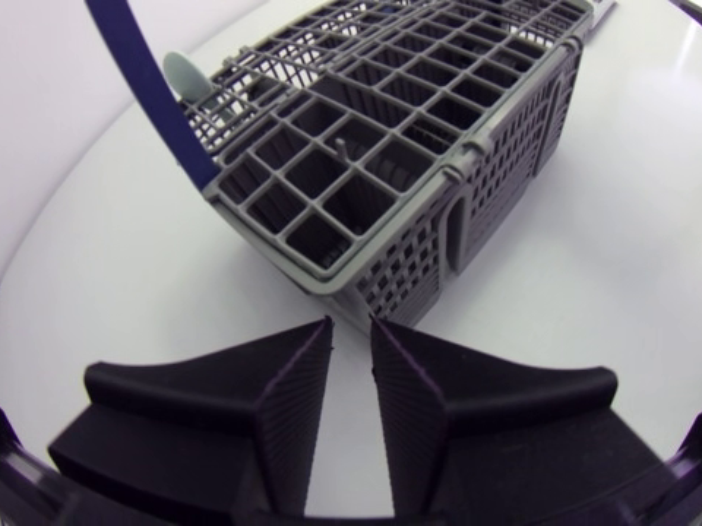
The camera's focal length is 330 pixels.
The straight-line distance between the spot at column 208, row 184 and the pale green spoon near column 179, row 73 is 72 mm.
The pale green spoon near column 179, row 73 lies at roughly 125 mm from the camera.
Measured from the camera, the spot at column 141, row 155 is 356 mm away.
The estimated depth of the spot at column 208, row 184 from the camera is 109 mm.
From the viewpoint of this photo, the spot at column 617, row 241 is 175 mm away.
The spot at column 91, row 70 lies at roughly 364 mm from the camera.
